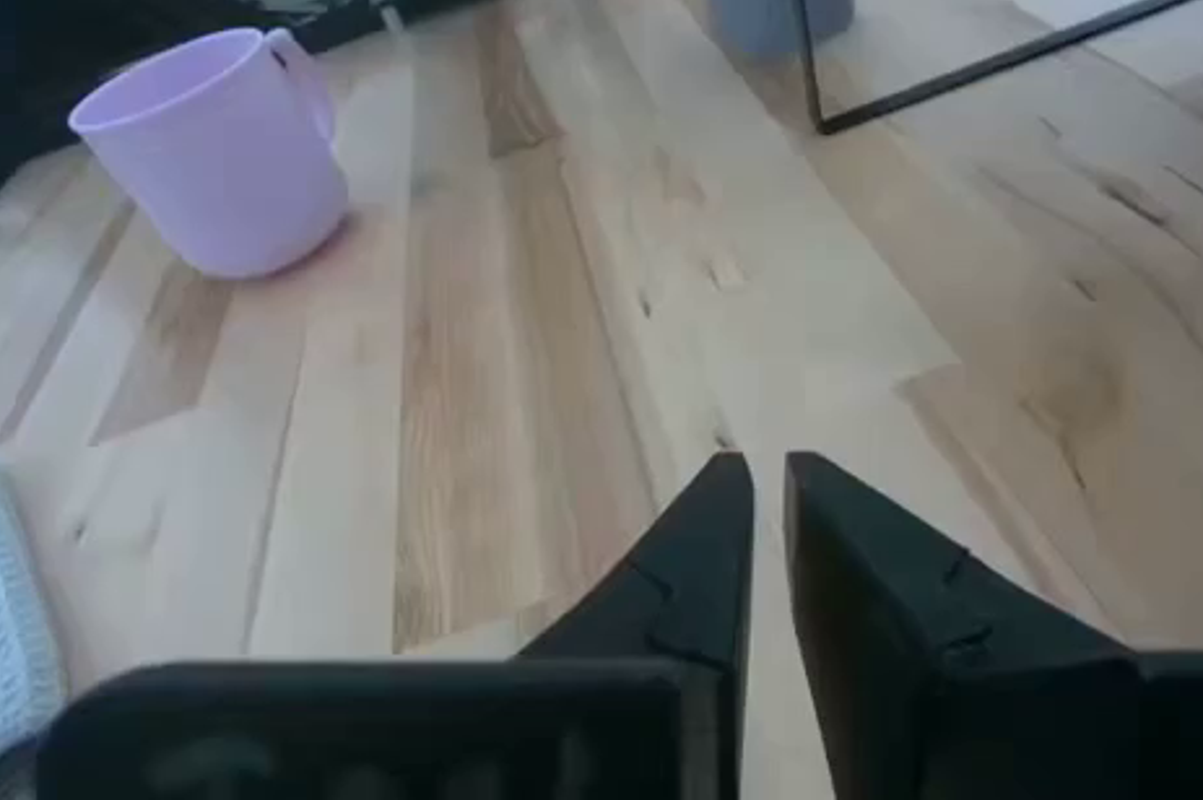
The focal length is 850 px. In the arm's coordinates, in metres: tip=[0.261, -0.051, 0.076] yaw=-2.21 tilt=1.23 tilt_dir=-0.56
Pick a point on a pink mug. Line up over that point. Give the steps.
Pink mug: pixel (203, 125)
Going straight down, the gripper lands at: (841, 780)
Offset right in the image ≈ -0.219 m
Offset up in the image ≈ 0.245 m
Image right, in the arm's axes = (cos(yaw), sin(yaw)) = (cos(-2.21), sin(-2.21)) = (-0.597, -0.803)
Image up, in the arm's axes = (-sin(yaw), cos(yaw)) = (0.803, -0.597)
Move = offset right × image right + offset up × image up = -0.219 × (-0.597, -0.803) + 0.245 × (0.803, -0.597) = (0.327, 0.030) m
Target = tip + move = (0.261, -0.051) + (0.327, 0.030) = (0.588, -0.021) m
Length of the move = √(0.327² + 0.030²) = 0.328 m
Lined up to begin with (within 0.02 m)? 0.328 ≥ 0.02, so no
